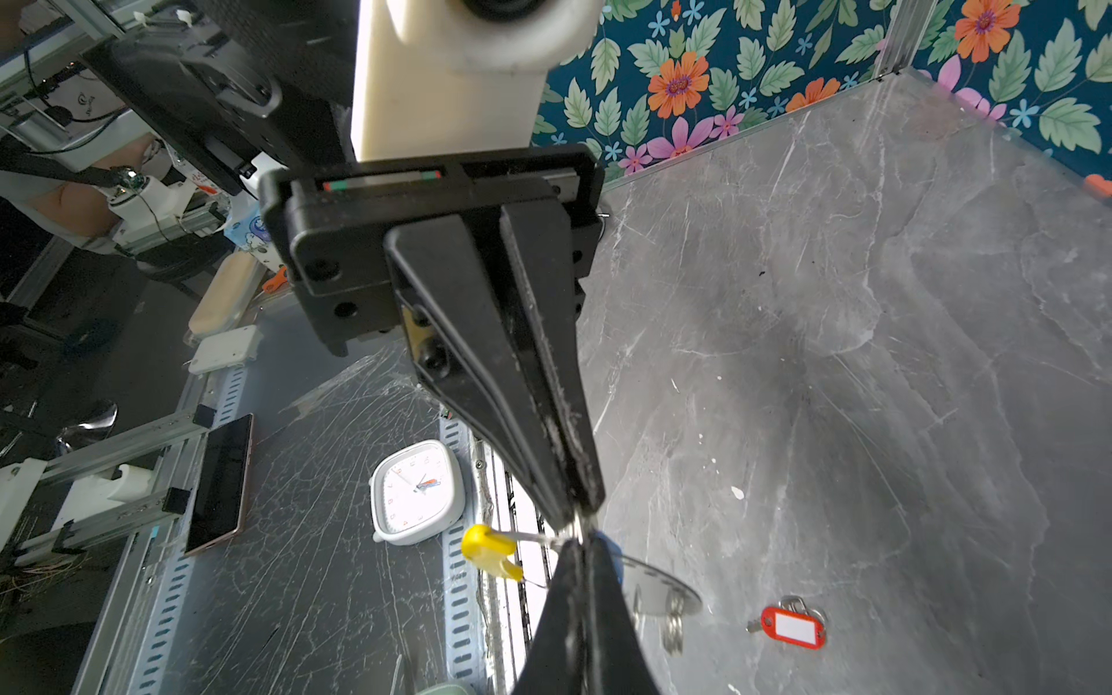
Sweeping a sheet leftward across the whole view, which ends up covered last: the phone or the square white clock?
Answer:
the phone
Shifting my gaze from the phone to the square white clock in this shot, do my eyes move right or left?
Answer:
right
